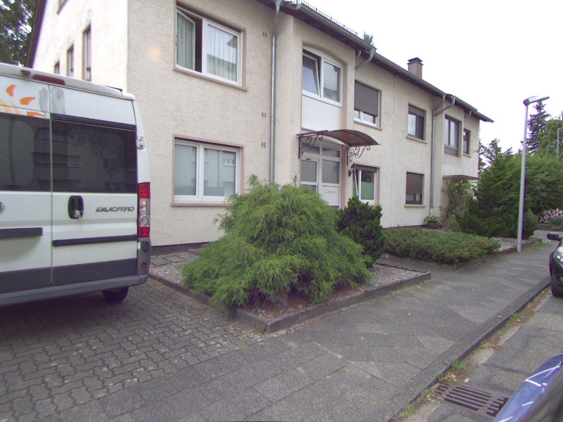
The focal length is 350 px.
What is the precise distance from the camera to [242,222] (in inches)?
186

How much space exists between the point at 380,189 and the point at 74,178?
11.6 m

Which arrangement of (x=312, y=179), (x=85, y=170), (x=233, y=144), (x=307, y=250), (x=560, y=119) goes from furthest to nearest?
(x=560, y=119) → (x=312, y=179) → (x=233, y=144) → (x=307, y=250) → (x=85, y=170)

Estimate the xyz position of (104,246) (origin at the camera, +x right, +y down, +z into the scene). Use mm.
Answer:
(-1875, 364, 3568)

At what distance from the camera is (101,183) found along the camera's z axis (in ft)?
11.4

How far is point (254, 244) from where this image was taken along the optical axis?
462 centimetres

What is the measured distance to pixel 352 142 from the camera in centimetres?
1039

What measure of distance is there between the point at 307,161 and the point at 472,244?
5.37 m

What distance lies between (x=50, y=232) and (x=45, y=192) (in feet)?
1.22

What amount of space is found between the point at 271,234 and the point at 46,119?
271 centimetres

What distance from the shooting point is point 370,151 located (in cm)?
1271

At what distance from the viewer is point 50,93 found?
3.24 metres

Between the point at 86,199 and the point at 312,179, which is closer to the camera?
the point at 86,199

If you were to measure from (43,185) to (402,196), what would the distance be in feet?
44.1

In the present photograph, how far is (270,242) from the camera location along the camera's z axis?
4.51 m

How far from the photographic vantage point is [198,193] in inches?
308

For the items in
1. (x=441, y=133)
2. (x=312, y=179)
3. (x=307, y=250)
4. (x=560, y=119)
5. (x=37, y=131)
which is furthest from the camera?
(x=560, y=119)

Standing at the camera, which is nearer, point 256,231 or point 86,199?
point 86,199

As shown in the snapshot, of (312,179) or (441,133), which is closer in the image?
(312,179)

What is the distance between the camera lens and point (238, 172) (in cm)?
865

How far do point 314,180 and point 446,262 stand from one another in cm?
373

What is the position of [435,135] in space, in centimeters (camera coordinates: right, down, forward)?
(701, -334, 1647)

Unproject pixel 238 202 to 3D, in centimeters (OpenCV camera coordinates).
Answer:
(-66, -13, 529)
